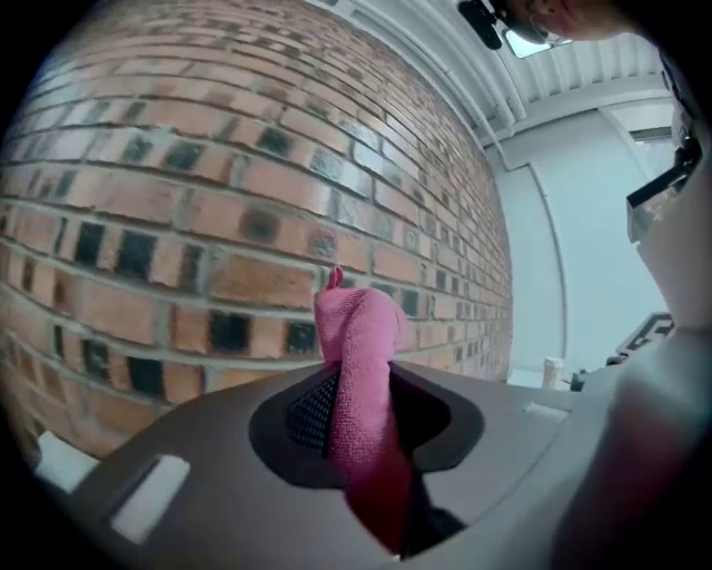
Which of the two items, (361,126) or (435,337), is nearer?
(361,126)

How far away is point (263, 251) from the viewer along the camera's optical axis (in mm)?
169

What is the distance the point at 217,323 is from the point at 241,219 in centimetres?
11.2

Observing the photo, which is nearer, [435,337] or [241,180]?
[241,180]

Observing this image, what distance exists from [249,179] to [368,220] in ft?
0.569

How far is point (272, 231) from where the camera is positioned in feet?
0.572

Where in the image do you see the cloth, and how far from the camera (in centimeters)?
[359,333], 9.6 centimeters

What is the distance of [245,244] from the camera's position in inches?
6.22

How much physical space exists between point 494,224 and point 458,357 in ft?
2.707

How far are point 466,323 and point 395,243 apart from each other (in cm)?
35.4

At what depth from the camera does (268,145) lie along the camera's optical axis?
16.8 centimetres

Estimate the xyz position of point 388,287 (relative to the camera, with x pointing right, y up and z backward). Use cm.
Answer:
(5.0, -1.0, -26.9)

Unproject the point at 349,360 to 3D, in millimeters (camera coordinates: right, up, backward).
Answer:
(-5, -45, -90)

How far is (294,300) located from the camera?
18.6cm

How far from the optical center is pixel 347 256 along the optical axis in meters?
0.229

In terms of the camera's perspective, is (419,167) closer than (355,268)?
No

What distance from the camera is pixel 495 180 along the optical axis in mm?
1109

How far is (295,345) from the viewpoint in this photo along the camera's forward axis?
0.183 meters
